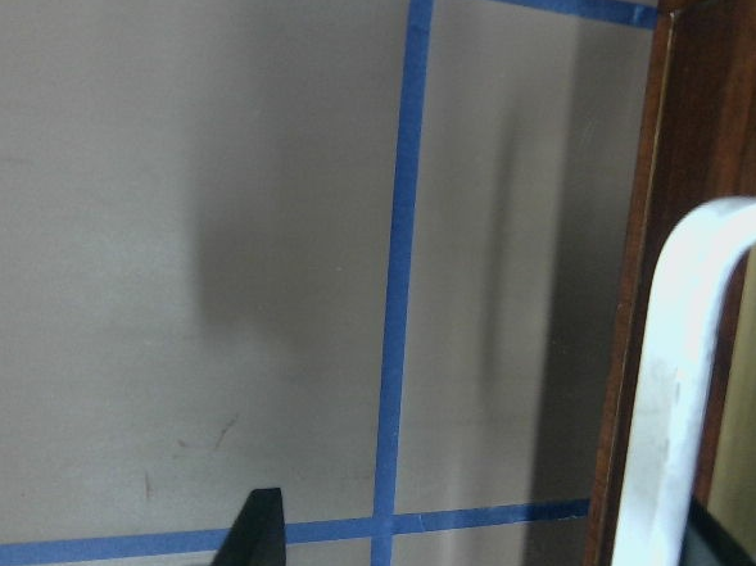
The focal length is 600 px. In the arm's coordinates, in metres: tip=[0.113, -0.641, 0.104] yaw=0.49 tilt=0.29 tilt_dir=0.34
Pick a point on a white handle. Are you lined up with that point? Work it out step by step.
White handle: at (680, 385)
Spot straight below the gripper: (373, 378)
Error right in the image: about 0.040 m
Error up in the image: about 0.037 m
Image right, in the arm's axes = (cos(yaw), sin(yaw)) = (cos(0.49), sin(0.49)) = (0.882, 0.471)
Image up, in the arm's axes = (-sin(yaw), cos(yaw)) = (-0.471, 0.882)
Move = error right * image right + error up * image up = 0.040 * (0.882, 0.471) + 0.037 * (-0.471, 0.882) = (0.018, 0.051) m
New position = tip + move = (0.113, -0.641) + (0.018, 0.051) = (0.131, -0.590) m
Length of the move = sqrt(0.018^2 + 0.051^2) = 0.054 m
Lined up (within 0.02 m)? 0.054 >= 0.02, so no
